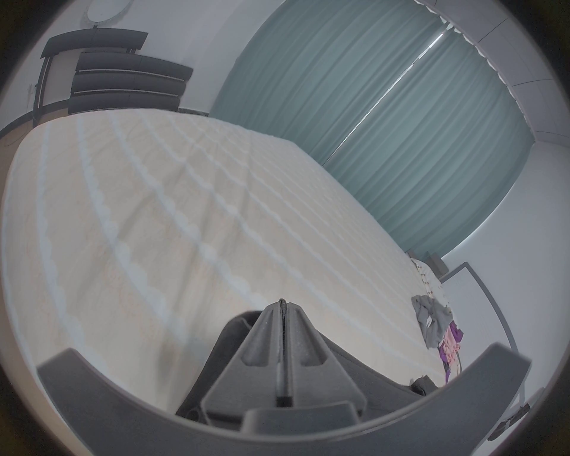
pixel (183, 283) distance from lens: 0.13 meters
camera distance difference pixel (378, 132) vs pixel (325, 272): 0.90 meters
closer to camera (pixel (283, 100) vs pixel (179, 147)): pixel (179, 147)
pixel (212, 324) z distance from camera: 0.12 meters
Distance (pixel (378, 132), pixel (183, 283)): 1.74 meters
